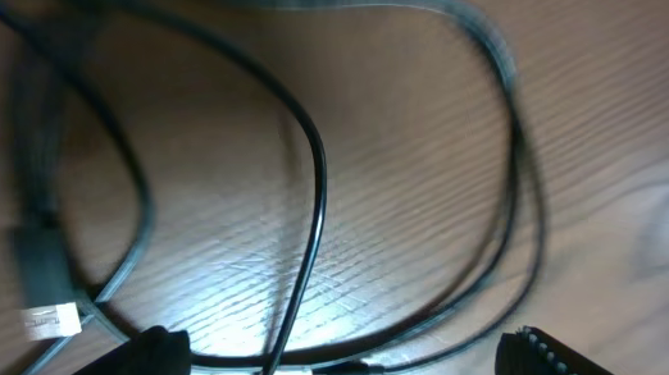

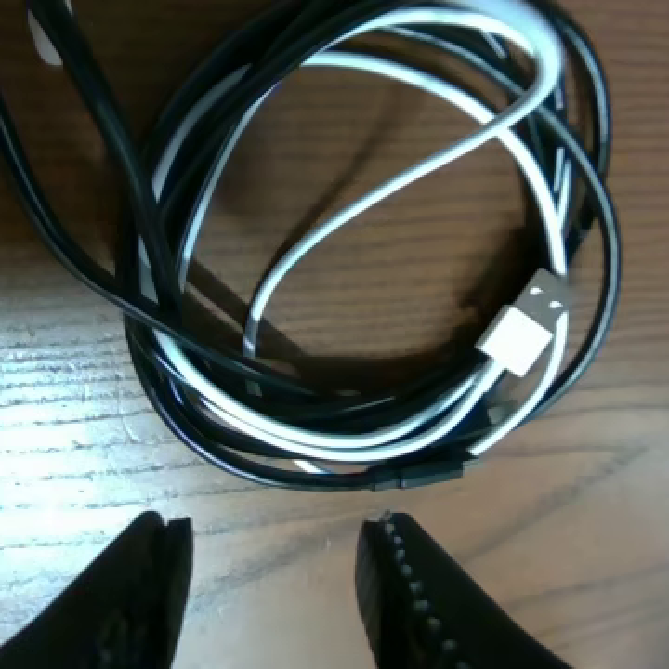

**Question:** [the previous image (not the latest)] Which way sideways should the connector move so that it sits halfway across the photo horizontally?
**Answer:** right

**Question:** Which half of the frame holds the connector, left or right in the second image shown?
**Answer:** right

